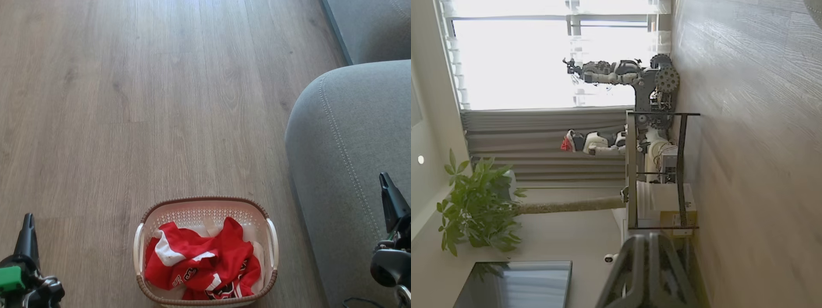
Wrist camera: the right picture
### Estimate the camera's range to point [556, 93].
About 4.31m.

### Estimate the camera's range to point [732, 6].
About 1.76m.

### Estimate the camera's range to point [512, 132].
About 4.36m.

### Estimate the camera's range to the plant at pixel [482, 207].
About 3.80m.

### Estimate the camera's range to point [686, 25].
About 2.98m.

### Estimate the camera's range to point [774, 75].
About 1.28m.

### Give me the depth of point [508, 284].
About 2.95m.

### In this picture, how far from the camera is point [502, 263]?
About 3.20m.

